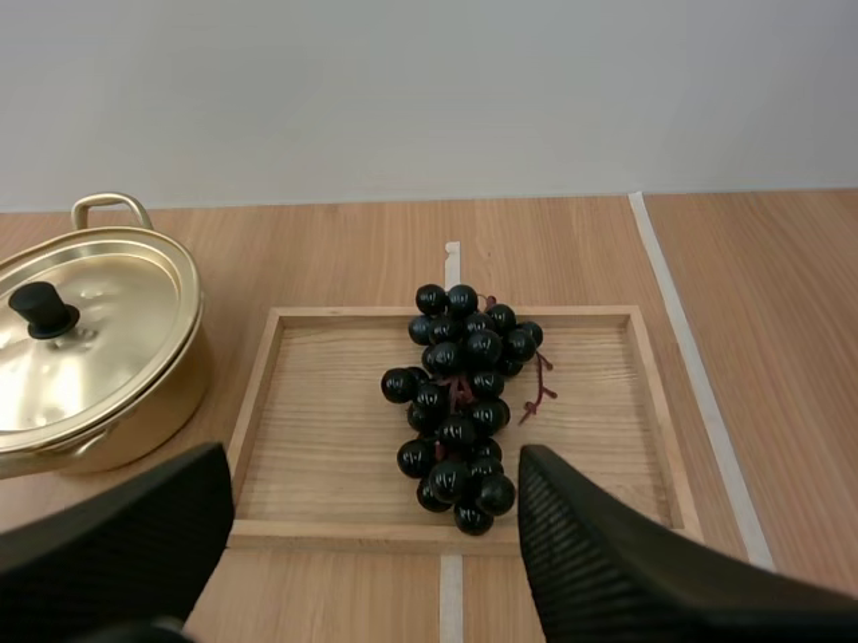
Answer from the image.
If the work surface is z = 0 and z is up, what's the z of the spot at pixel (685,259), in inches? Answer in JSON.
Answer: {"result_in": 0}
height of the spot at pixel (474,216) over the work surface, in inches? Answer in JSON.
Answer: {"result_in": 0}
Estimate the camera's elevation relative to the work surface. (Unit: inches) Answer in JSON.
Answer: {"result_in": 12}
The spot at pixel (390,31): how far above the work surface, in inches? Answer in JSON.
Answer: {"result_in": 6}
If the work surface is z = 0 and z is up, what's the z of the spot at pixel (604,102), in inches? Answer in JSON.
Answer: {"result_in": 4}
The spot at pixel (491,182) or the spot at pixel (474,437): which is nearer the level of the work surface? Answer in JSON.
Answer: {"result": "spot at pixel (491,182)"}
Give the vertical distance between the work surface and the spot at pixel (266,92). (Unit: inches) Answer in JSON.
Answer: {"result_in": 4}
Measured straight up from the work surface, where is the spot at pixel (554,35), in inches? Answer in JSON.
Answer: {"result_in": 6}
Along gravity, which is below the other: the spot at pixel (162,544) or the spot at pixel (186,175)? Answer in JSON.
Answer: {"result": "spot at pixel (186,175)"}
